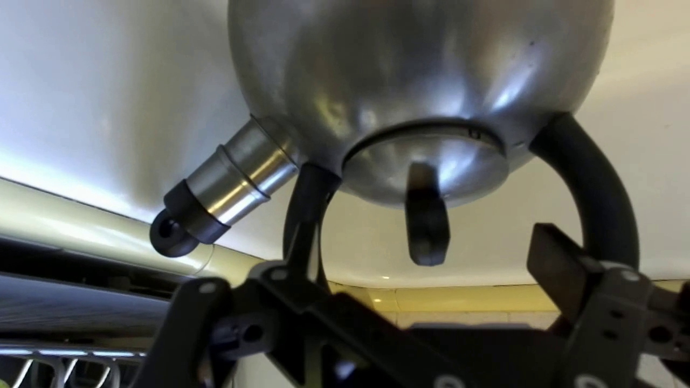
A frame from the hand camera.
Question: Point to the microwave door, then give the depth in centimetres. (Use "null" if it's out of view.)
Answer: null

Question: How far does the silver kettle at pixel <420, 59> lie from the point of view of this shot? Reply in plain English. (Use "null" if it's out of view.)
Answer: Estimated at 13.4 centimetres.

Question: Point to a round silver lid, then give the depth in centimetres. (Use "null" if it's out of view.)
Answer: <372, 167>, 16.2 centimetres

